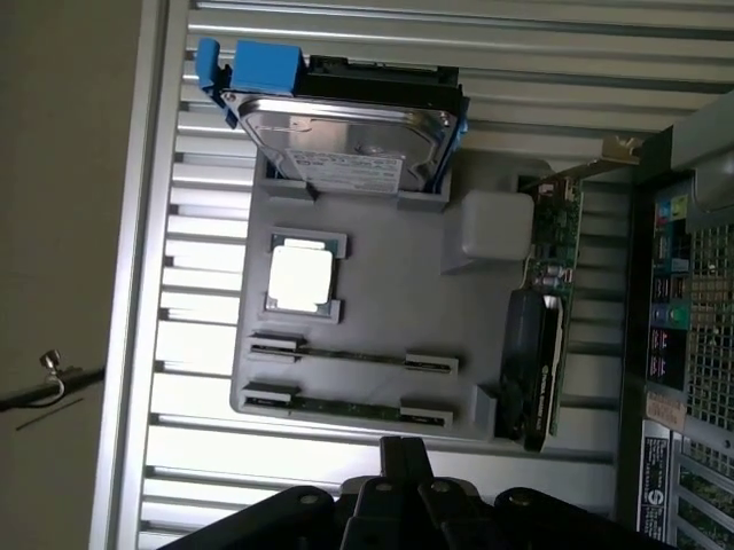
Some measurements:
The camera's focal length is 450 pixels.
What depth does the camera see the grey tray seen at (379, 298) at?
It's roughly 33.0 cm from the lens.
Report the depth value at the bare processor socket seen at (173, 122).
I can't answer that: there isn't a bare processor socket in the photo.
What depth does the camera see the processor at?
The camera is 31.9 cm from the processor.
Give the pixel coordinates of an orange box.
I can't answer that: there isn't an orange box in the photo.
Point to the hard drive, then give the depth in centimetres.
(345, 142), 22.0 cm
